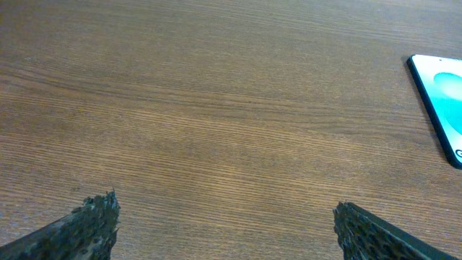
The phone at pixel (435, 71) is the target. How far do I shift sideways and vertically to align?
Move 25.0cm to the right and 1.3cm up.

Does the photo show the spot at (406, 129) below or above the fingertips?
In the photo, the spot at (406, 129) is above the fingertips.

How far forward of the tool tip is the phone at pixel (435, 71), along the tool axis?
21.6cm along the approach axis.

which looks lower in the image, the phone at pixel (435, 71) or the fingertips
The fingertips are lower in the image.

